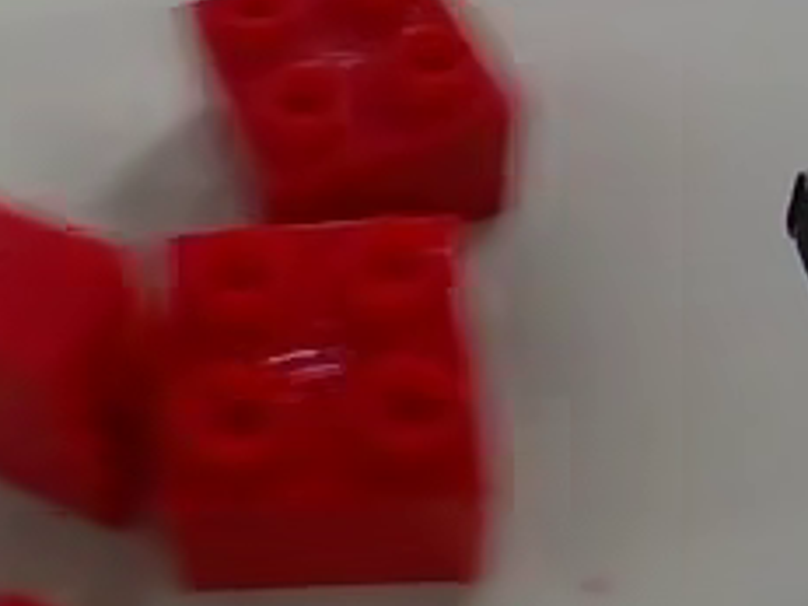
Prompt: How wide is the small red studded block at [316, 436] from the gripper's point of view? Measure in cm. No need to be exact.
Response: about 3 centimeters

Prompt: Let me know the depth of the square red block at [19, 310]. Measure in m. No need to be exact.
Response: about 0.14 meters

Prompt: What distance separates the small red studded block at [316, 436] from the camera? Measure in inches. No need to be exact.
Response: about 5 inches

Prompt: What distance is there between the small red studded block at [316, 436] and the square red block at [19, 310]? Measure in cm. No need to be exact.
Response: about 3 centimeters

